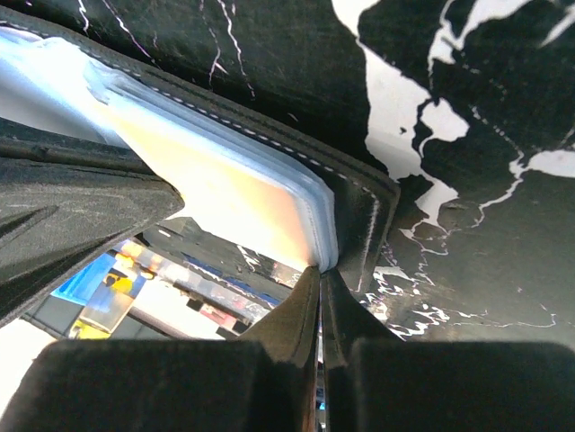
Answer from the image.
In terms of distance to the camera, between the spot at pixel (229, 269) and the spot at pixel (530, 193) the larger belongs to the spot at pixel (229, 269).
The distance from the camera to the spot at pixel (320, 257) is 11.8 cm.
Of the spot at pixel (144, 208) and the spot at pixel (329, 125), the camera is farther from the spot at pixel (144, 208).
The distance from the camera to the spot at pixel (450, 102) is 5.5 cm.
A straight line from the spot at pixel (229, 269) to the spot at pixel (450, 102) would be 27.5 cm long.
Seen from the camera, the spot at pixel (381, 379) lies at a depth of 3.1 cm.
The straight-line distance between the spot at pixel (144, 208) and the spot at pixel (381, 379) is 11.6 cm.
